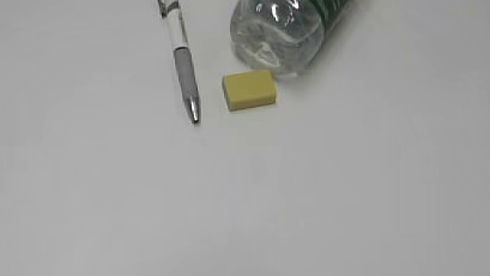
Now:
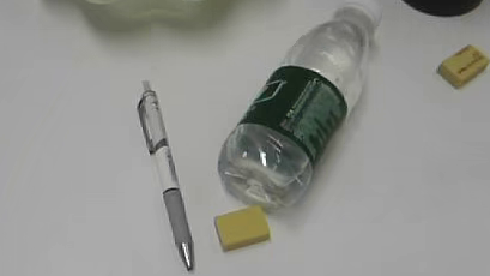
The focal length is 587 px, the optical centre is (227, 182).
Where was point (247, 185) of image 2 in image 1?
[257, 47]
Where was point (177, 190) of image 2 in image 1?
[187, 49]
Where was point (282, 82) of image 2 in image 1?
out of view
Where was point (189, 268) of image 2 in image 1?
[195, 121]
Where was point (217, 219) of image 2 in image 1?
[225, 78]
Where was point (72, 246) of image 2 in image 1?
[80, 94]
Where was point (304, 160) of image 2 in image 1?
[317, 19]
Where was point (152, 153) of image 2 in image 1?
[164, 15]
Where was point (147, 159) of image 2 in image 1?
[159, 20]
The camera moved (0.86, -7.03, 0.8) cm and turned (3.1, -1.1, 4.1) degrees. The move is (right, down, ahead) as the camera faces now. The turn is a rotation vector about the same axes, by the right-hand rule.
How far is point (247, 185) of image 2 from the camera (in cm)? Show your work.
Same point in image 1: (257, 47)
Lens distortion: small
Corrected for the turn = (257, 47) rotated by (-3.1, 1.1, -4.1) degrees = (259, 78)
Shift in y = 78 - 185 = -107 px
Pixels from centre = 78 - 182 = -104 px
Depth = (focal length * move down - pixels from centre * move ahead) / shift = (587 * (-7.03) - (-104) * 0.8) / (-107) = (-4126.61 - (-83.2)) / (-107) = -4043.41 / (-107) = 37.8 cm
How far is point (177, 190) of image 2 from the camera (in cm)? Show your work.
Same point in image 1: (187, 49)
Lens distortion: small
Corrected for the turn = (187, 49) rotated by (-3.1, 1.1, -4.1) degrees = (190, 85)
Shift in y = 85 - 190 = -105 px
Pixels from centre = 85 - 182 = -97 px
Depth = (focal length * move down - pixels from centre * move ahead) / shift = (587 * (-7.03) - (-97) * 0.8) / (-105) = (-4126.61 - (-77.6)) / (-105) = -4049.01 / (-105) = 38.6 cm
